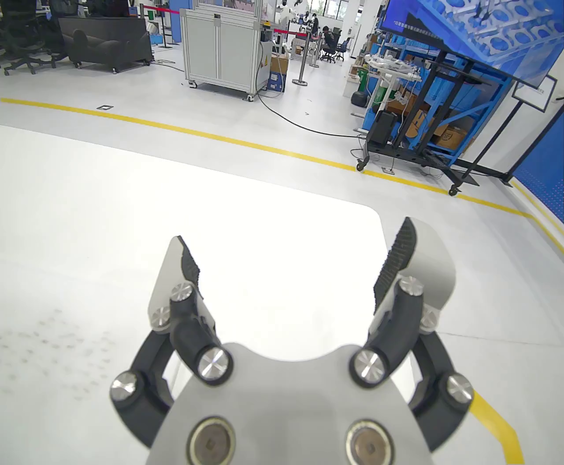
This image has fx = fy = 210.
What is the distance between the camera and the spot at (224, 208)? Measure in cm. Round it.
Roughly 37 cm
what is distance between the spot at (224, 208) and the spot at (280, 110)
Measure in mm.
Roughly 2969 mm
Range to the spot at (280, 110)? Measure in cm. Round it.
Roughly 292 cm
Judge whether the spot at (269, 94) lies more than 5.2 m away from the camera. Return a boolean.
False
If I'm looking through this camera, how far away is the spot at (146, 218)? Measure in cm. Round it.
Roughly 33 cm
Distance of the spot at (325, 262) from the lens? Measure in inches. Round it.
Roughly 13 in
